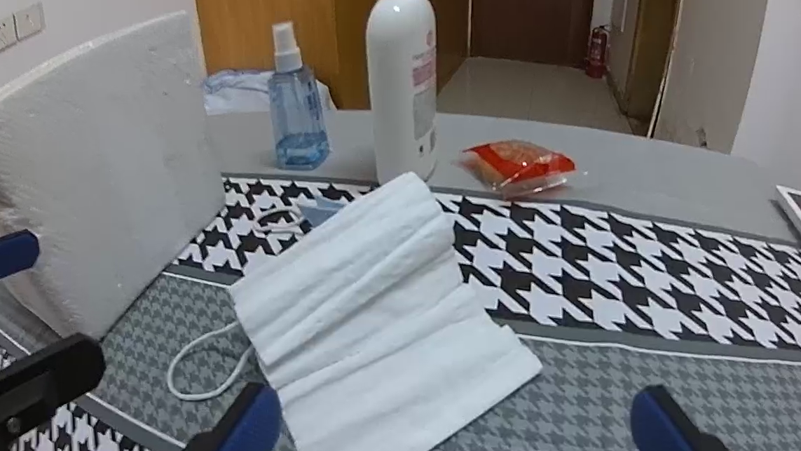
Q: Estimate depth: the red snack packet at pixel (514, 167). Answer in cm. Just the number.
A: 30.8
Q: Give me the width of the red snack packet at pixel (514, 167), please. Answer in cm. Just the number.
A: 7.4
